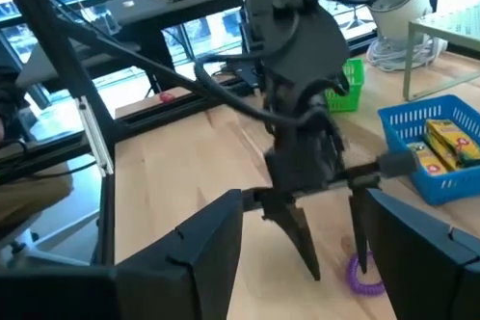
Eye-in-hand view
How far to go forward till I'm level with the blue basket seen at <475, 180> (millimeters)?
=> about 203 mm
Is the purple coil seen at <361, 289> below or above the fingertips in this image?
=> below
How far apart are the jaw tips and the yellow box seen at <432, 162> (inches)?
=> about 12.9 in
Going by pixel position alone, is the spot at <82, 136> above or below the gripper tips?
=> above
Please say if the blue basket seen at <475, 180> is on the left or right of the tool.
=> right
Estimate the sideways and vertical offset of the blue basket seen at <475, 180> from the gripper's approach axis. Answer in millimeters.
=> right by 200 mm; down by 97 mm
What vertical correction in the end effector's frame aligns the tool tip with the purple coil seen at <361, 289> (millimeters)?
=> down by 171 mm
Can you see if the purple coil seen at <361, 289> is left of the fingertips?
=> no
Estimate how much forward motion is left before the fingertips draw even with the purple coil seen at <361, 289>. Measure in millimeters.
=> about 128 mm
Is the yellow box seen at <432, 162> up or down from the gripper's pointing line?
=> down
